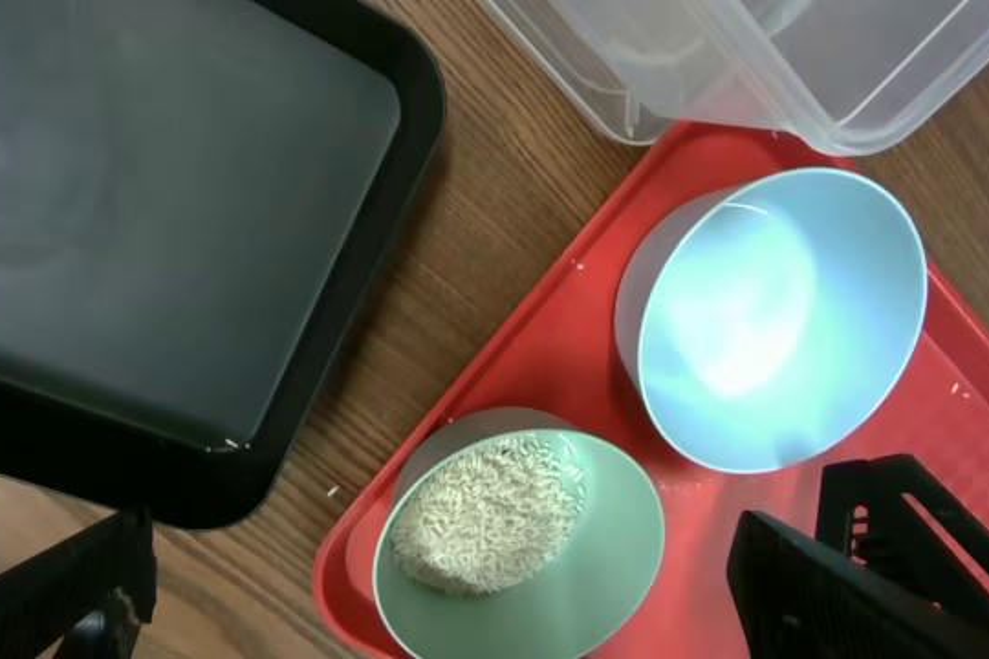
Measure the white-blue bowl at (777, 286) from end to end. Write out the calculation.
Actual size ≈ 11.6 cm
Edges: (627, 365), (926, 278)
Size in the image = √((926 - 627)² + (365 - 278)²) = 311 px
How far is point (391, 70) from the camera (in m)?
0.206
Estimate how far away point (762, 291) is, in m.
0.265
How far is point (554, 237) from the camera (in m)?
0.246
